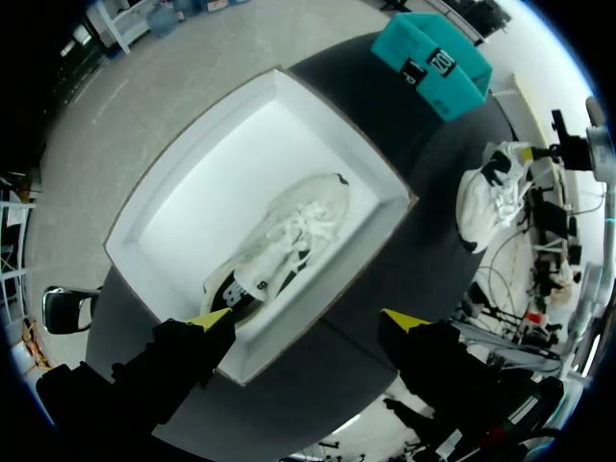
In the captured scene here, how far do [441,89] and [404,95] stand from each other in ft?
0.34

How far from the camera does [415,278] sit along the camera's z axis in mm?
386

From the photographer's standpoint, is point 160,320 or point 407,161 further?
point 407,161

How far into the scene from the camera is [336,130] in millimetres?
279

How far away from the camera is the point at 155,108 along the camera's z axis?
0.88 meters

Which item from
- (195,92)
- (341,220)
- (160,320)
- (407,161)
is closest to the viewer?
(160,320)

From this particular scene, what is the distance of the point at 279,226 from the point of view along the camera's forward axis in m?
0.24

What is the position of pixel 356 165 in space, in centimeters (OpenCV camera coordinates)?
(8.2, -12.0, 32.3)

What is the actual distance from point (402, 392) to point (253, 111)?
2.14 meters

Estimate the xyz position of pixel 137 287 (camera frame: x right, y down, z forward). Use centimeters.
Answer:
(-23.8, 7.2, 20.2)

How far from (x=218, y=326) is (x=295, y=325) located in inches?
7.65

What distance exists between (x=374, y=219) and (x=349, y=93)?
27.3cm

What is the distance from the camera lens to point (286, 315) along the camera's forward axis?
314 mm

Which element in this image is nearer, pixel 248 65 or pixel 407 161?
pixel 407 161

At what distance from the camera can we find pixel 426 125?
383mm

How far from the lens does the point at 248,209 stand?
1.043ft

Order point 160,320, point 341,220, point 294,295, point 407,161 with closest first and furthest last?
1. point 160,320
2. point 341,220
3. point 294,295
4. point 407,161

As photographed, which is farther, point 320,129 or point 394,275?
point 394,275

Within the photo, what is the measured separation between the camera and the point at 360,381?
37.5 cm

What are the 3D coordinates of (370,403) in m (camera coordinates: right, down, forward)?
(0.166, 0.449, 0.387)

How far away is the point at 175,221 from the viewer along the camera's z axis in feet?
0.96

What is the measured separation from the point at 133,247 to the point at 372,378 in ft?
1.87

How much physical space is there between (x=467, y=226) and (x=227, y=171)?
0.40m
